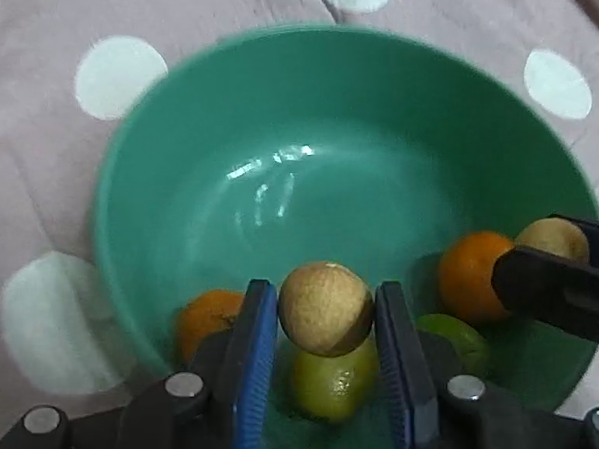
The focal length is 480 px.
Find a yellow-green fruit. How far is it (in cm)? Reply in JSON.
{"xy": [331, 388], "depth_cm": 17.1}
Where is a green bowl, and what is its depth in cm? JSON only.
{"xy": [289, 147], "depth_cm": 26.5}
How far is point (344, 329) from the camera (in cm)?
11.4
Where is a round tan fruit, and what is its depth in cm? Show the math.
Position in the image: (323, 298)
Opposite edges: (325, 262), (325, 356)
Size in pixels = 356 - 262 = 94 px
True size ≈ 2.4 cm
Distance = focal length · true size / size in pixels = 480 · 2.4 / 94 = 12.3 cm
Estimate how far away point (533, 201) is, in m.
0.224
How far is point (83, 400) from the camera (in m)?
0.148
